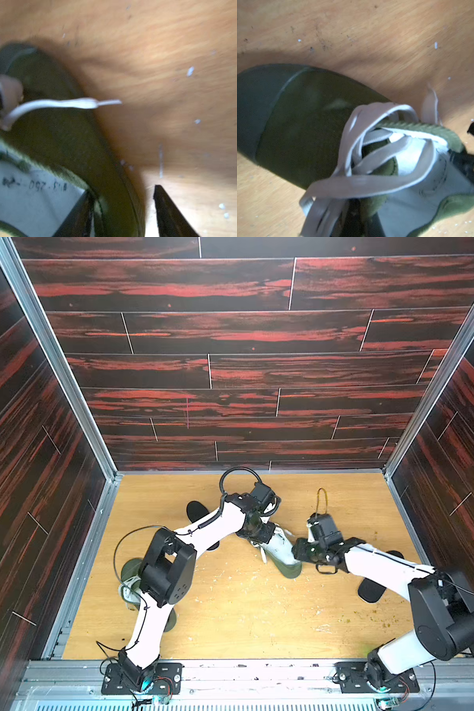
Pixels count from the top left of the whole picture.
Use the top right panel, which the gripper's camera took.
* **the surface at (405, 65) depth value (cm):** 16.3
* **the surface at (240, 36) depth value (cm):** 12.5
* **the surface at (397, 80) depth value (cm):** 16.3
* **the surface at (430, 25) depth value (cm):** 16.5
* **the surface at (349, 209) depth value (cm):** 7.4
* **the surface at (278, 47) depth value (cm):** 13.2
